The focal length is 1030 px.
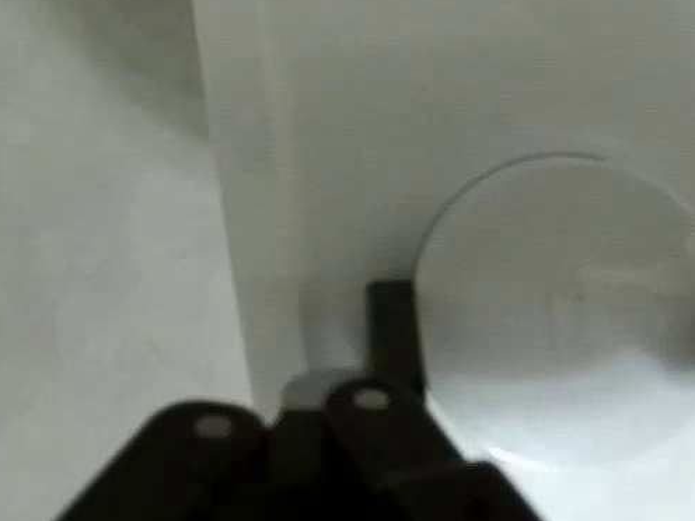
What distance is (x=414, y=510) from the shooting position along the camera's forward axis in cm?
9.6

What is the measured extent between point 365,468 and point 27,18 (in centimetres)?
24.4

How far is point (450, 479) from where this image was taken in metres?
0.10

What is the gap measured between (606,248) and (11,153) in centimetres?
21.7

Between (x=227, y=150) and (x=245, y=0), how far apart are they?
26mm

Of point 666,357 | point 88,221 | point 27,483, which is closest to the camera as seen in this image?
point 666,357

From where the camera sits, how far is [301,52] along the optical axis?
172 mm

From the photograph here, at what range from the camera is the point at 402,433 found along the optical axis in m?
0.12

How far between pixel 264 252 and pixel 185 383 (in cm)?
17.1

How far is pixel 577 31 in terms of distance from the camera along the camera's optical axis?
16.8 centimetres

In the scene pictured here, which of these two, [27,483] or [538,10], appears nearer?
[538,10]

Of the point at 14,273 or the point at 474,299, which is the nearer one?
the point at 474,299

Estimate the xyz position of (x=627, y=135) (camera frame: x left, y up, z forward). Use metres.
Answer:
(-0.048, 0.022, 0.174)

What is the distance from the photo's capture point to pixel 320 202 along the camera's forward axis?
7.07 inches

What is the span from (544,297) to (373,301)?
3.3 cm

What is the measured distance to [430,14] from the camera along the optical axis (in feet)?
0.56

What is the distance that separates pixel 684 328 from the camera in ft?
0.55

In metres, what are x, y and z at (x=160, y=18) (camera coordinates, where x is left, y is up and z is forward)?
(0.056, 0.073, 0.309)

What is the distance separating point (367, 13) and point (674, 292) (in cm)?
6.8

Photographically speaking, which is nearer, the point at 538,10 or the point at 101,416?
the point at 538,10

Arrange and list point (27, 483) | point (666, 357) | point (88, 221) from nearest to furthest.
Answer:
1. point (666, 357)
2. point (88, 221)
3. point (27, 483)

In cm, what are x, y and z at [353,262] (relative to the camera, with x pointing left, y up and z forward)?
(-0.1, 0.0, 18.1)

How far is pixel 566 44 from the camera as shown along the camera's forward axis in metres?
0.17
